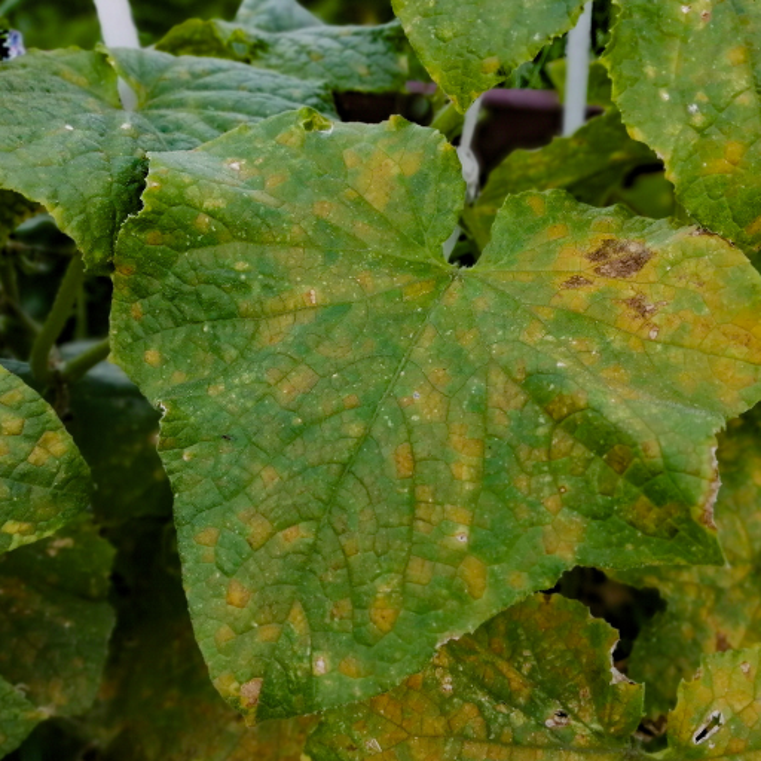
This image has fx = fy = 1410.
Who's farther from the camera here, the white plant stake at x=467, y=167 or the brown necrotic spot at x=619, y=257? That's the white plant stake.
